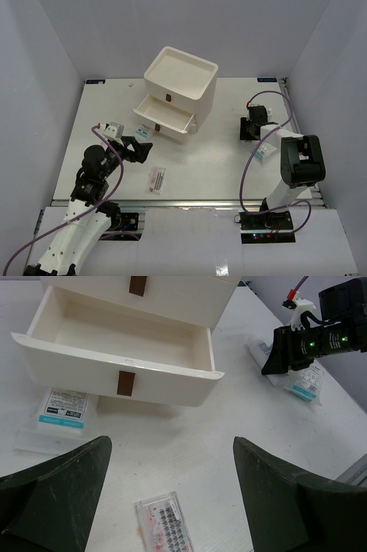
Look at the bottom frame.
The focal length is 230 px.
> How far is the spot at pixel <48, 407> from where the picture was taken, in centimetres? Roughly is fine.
The camera is 33 centimetres from the spot at pixel <48, 407>.
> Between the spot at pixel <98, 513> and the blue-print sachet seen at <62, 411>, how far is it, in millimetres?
Somewhere around 158 millimetres.
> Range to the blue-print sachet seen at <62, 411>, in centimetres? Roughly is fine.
Looks like 34 centimetres.
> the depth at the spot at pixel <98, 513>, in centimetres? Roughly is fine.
Roughly 32 centimetres.
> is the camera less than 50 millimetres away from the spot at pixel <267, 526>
no
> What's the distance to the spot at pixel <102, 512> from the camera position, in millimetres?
The camera is 322 millimetres from the spot at pixel <102, 512>.
